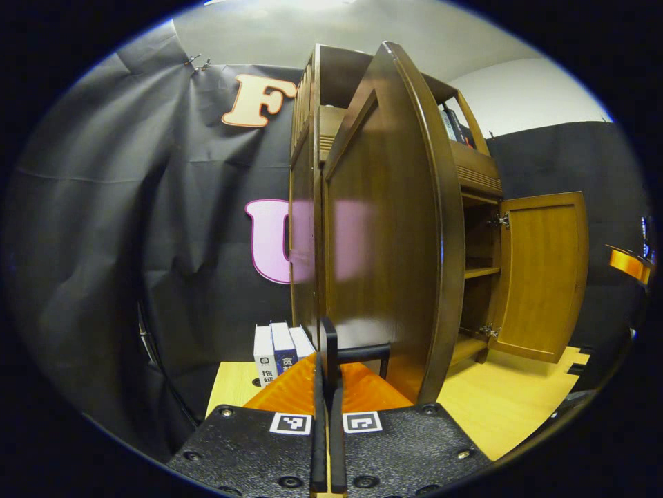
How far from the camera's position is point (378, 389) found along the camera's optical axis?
8.5 cm

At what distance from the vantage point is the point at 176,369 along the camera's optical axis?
1.323ft

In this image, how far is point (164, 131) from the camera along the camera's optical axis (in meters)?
0.373

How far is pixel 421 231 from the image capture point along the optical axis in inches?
4.11

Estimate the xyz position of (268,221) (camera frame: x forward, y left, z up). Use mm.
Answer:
(632, 185, 93)

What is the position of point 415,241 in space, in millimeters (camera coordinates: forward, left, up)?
(110, -44, 5)

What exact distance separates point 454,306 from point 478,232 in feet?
2.094

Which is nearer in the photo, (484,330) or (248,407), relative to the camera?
(248,407)

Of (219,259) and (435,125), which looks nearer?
(435,125)

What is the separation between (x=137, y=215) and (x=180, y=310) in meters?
0.295

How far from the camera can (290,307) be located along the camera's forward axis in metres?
0.679

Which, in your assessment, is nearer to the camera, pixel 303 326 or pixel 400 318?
pixel 400 318

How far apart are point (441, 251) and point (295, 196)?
1.573 ft

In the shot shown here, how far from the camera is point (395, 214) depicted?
132 millimetres

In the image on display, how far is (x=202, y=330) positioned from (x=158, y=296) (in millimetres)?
199

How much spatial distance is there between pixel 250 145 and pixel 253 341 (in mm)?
714

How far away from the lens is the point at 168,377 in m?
0.376

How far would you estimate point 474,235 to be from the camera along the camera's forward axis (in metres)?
0.599

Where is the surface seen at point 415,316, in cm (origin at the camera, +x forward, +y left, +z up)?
(10.5, -4.4, -4.0)

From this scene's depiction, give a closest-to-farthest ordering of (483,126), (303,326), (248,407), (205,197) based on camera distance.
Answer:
(248,407) → (303,326) → (205,197) → (483,126)

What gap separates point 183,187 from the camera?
19.10 inches

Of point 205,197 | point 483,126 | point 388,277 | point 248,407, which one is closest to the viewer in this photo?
point 248,407

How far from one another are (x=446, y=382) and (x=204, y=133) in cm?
112.4
